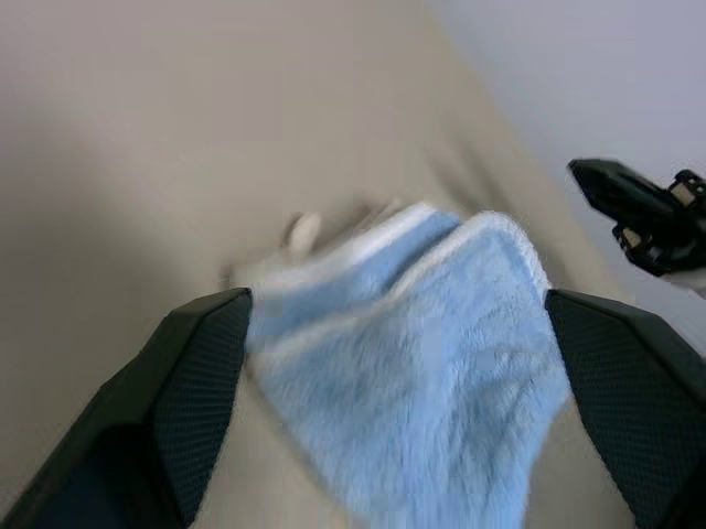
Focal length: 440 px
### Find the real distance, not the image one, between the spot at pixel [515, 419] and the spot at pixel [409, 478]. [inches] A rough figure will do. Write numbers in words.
two inches

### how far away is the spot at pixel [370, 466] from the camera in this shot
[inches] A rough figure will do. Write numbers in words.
five inches

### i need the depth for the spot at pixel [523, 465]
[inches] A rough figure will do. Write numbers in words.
six inches

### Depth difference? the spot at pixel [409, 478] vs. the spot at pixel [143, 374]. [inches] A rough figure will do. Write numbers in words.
three inches

